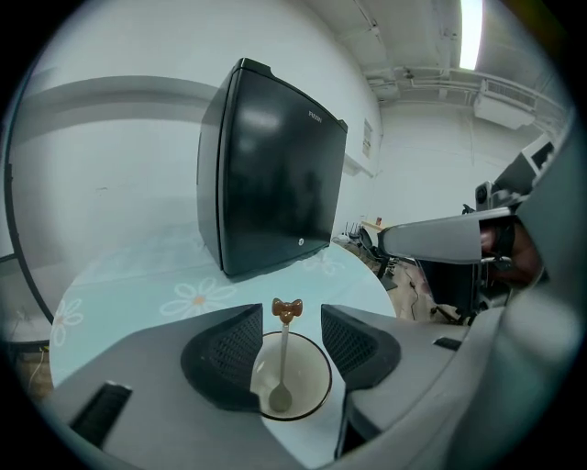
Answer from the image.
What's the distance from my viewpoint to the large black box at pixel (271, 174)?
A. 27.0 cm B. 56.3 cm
A
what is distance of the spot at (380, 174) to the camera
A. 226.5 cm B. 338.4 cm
A
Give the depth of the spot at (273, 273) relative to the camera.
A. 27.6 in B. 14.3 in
B
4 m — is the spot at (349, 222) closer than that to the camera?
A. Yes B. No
A
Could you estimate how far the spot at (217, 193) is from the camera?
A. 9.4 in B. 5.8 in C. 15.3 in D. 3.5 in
A
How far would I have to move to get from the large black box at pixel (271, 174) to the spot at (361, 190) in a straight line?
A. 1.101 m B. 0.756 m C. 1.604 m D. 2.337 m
D
